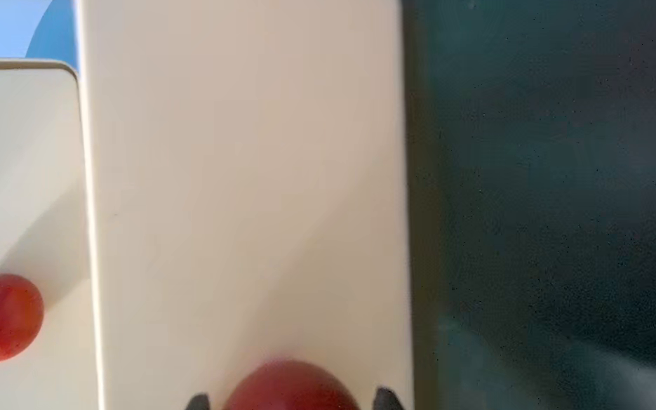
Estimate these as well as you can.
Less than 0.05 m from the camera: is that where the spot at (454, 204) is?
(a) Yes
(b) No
b
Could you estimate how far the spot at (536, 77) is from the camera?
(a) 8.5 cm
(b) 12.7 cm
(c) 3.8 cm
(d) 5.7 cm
a
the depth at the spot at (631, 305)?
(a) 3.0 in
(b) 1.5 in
a
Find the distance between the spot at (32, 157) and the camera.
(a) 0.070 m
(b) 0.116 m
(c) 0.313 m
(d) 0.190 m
d
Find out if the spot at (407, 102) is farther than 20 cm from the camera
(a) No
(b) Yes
a
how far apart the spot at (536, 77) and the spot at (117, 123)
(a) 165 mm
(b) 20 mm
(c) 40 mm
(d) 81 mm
d
